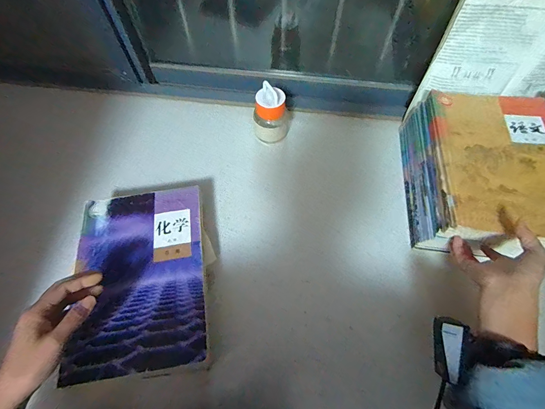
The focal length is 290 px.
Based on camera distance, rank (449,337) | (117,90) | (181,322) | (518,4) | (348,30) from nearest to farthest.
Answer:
(449,337) → (181,322) → (518,4) → (348,30) → (117,90)

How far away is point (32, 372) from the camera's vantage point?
305 mm

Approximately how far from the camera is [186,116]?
72.5cm

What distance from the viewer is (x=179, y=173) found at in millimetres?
644

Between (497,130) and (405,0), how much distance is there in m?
0.314

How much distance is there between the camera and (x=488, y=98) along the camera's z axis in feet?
1.879

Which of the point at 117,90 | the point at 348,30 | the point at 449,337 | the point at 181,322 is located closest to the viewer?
the point at 449,337

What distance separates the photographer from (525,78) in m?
0.590

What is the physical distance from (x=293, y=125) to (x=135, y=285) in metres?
0.471

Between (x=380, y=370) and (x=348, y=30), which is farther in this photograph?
(x=348, y=30)

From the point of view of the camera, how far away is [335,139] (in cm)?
66.1

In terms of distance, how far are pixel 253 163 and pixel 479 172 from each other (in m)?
0.422

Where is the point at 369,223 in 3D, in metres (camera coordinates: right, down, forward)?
(0.194, 0.037, 0.586)

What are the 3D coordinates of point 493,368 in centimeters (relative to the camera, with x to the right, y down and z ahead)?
(23.7, 17.5, 32.0)

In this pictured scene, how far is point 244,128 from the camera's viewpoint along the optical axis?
69.3 cm

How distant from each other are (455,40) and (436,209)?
0.330 metres

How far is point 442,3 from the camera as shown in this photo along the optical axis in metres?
0.566

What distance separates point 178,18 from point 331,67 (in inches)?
15.22

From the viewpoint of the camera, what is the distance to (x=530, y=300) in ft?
1.144

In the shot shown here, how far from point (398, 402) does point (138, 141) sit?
72.7cm

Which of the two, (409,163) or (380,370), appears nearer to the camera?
(380,370)

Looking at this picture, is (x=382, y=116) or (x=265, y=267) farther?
(x=382, y=116)

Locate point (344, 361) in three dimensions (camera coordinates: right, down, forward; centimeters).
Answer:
(11.5, 25.3, 47.5)
